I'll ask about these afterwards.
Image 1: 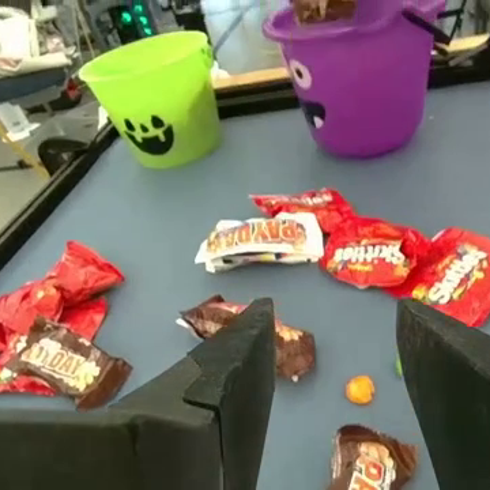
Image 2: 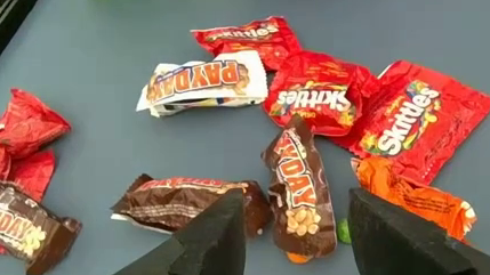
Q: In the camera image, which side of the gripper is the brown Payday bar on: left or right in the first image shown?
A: Right
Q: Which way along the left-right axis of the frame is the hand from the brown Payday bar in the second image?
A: Right
